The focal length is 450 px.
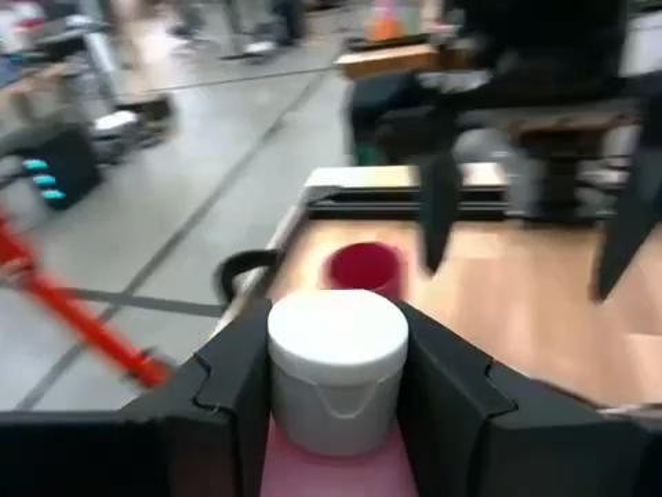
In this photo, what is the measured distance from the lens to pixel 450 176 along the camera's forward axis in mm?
221

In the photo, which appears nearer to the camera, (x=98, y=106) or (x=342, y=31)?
(x=98, y=106)

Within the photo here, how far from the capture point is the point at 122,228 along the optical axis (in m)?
2.68

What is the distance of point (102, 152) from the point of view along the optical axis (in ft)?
11.44

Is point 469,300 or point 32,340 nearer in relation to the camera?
point 469,300

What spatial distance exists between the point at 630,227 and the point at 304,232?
0.57 m

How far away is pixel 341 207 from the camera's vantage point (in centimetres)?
73.8

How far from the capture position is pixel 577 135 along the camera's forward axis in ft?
1.88

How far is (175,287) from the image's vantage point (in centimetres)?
209.0

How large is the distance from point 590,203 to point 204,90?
193.51 inches

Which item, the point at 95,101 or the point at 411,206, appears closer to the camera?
the point at 411,206

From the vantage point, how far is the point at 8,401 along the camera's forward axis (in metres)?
1.65

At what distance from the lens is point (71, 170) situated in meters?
2.97

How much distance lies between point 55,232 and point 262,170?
143.2cm

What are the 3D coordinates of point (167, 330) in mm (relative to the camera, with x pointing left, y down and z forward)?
(702, 352, 1855)

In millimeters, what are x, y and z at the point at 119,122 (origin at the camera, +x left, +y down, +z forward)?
(1842, -1098, 3728)

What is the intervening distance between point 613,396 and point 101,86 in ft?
14.24

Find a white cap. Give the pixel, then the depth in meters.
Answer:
(337, 362), 0.075 meters
